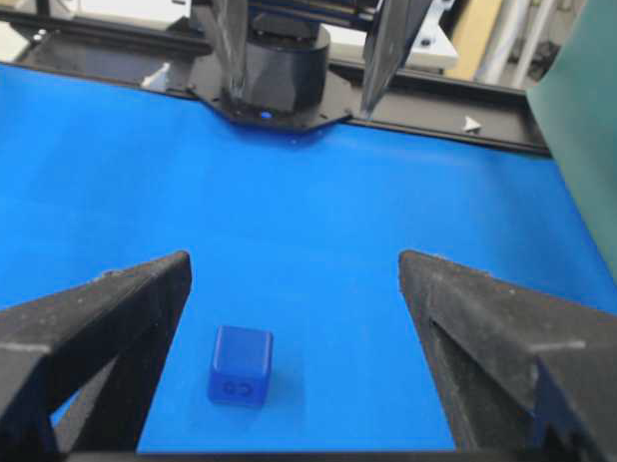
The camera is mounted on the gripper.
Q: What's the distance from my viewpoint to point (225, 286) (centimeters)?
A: 53.6 cm
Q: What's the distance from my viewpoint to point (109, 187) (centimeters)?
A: 61.0 cm
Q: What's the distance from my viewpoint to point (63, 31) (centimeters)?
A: 88.1 cm
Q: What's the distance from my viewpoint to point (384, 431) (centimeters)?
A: 45.3 cm
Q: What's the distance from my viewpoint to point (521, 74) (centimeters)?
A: 221.8 cm
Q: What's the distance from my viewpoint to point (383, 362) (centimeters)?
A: 50.3 cm
